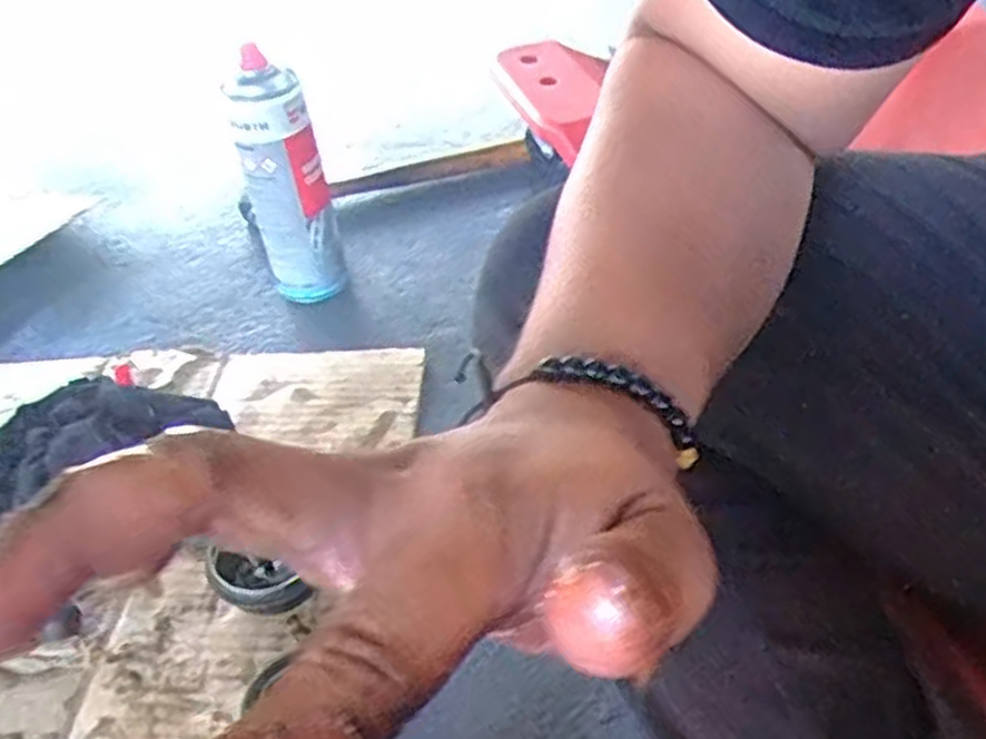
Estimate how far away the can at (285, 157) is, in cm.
72.8
